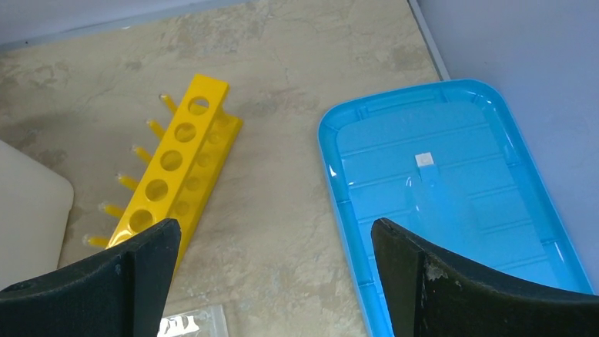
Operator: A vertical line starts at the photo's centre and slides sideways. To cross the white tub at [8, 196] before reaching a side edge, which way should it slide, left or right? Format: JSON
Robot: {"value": "left"}
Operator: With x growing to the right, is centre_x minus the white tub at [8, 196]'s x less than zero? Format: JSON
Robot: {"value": "no"}
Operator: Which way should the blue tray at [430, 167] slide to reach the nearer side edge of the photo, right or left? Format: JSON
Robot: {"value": "right"}
